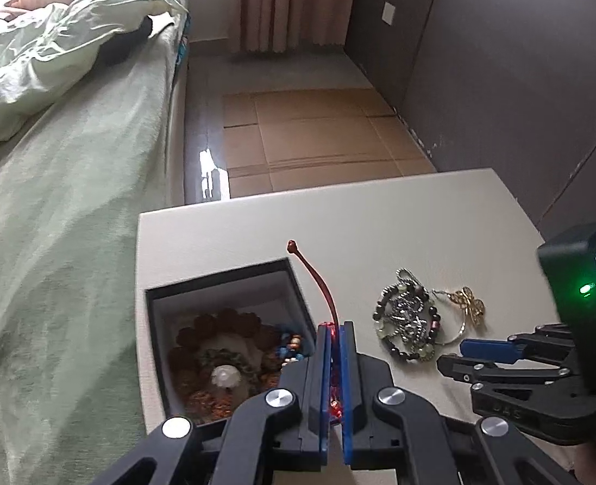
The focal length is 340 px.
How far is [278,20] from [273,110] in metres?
0.53

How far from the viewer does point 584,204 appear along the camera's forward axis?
0.52m

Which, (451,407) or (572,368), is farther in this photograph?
(451,407)

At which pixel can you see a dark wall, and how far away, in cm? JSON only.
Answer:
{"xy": [580, 37], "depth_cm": 40.5}

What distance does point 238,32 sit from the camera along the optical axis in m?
1.34

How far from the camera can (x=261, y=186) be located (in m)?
0.98

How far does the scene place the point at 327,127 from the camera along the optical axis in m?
1.17

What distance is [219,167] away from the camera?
3.337 ft

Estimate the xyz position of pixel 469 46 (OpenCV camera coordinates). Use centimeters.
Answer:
(48.3, -58.2, 76.1)

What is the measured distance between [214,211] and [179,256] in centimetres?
6.0

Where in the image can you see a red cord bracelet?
(319, 279)

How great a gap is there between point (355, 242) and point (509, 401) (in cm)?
20.8

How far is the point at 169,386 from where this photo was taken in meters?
0.18

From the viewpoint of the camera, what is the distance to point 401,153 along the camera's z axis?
43.69 inches

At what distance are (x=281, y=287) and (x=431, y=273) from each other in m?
0.15

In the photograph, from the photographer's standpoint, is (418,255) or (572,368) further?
(418,255)

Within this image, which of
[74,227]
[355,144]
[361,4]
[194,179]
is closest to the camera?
[74,227]

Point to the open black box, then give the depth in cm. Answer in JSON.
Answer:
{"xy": [227, 274], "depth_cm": 22.3}

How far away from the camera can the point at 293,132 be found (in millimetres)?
1141

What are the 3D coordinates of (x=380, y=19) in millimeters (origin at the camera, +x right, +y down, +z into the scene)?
(327, -968, 1182)
